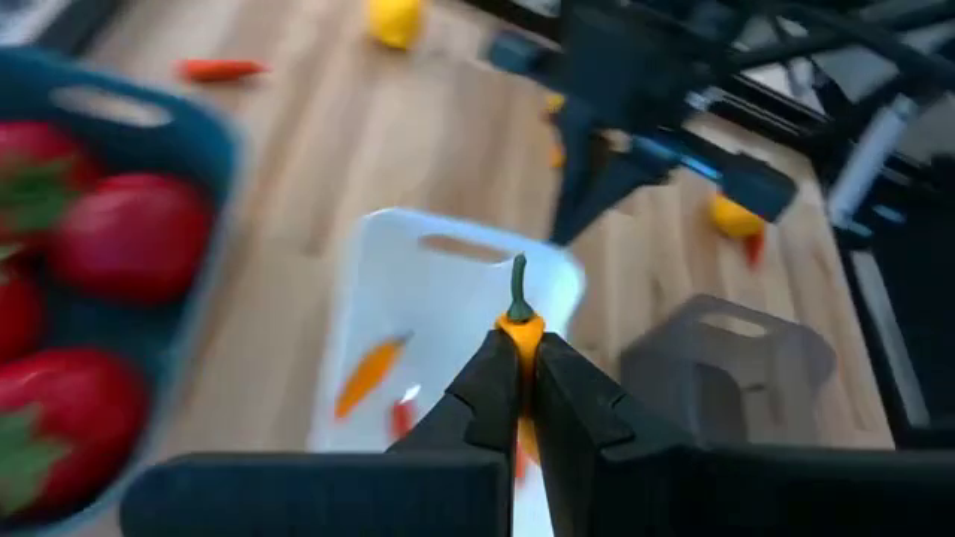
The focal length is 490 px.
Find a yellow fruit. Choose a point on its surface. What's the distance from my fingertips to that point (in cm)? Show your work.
Where the fingertips would meet: at (525, 357), depth ≈ 11.0 cm
Yellow fruit: at (737, 223), depth ≈ 47.5 cm
Ahead = object depth − fingertip depth = 47.5 − 11.0 = 36.5 cm
Right of the fingertips ≈ 24.4 cm
Down from the fingertips ≈ -6.8 cm
Distance = √(ahead² + right² + down²) = √(36.5² + 24.4² + (-6.8)²) = 44.4 cm
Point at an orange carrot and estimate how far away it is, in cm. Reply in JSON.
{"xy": [197, 69], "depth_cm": 33.8}
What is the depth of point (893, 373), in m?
0.501
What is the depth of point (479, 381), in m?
0.078
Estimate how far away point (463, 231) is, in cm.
27.6
